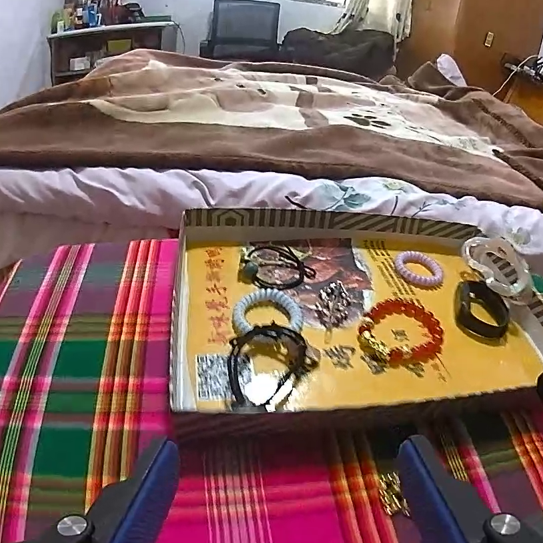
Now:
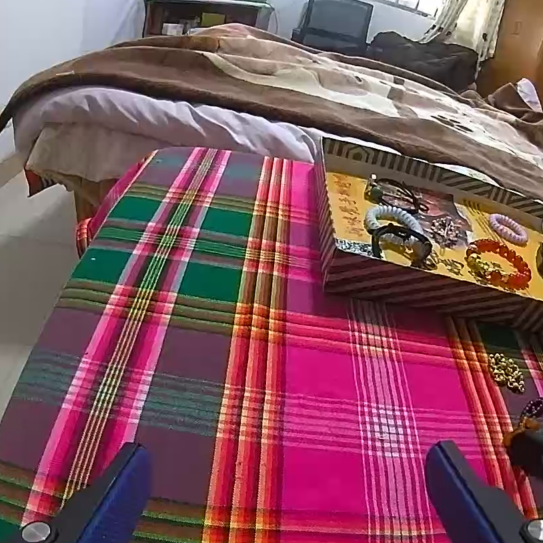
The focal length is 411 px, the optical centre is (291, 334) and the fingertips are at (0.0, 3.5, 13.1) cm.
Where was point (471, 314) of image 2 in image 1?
[360, 423]
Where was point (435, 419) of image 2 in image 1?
out of view
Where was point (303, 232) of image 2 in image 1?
[161, 354]
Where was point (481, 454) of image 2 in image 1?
out of view
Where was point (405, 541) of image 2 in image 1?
out of view
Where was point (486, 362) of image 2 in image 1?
[376, 487]
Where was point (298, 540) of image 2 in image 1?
out of view
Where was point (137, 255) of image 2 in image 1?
out of view
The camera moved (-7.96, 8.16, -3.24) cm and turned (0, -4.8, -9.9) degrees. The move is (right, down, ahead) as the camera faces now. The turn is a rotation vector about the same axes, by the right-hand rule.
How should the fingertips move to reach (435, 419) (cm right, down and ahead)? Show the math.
Same point in image 1: out of view, so can't triangulate
Depth ≈ 21.5 cm
Right of the camera ≈ 8.0 cm
Down from the camera ≈ 4.7 cm
Offset = (right, down, depth) - fingertips = (8.0, 4.7, 21.5) - (0.0, 3.5, 13.1) = (8.0, 1.2, 8.4) cm
Would closing now pinch that exact spot? no
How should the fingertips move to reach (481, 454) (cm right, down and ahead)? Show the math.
Same point in image 1: out of view, so can't triangulate
Depth ≈ 20.3 cm
Right of the camera ≈ 10.5 cm
Down from the camera ≈ 6.6 cm
Offset = (right, down, depth) - fingertips = (10.5, 6.6, 20.3) - (0.0, 3.5, 13.1) = (10.5, 3.1, 7.2) cm
Would closing now pinch that exact spot? no
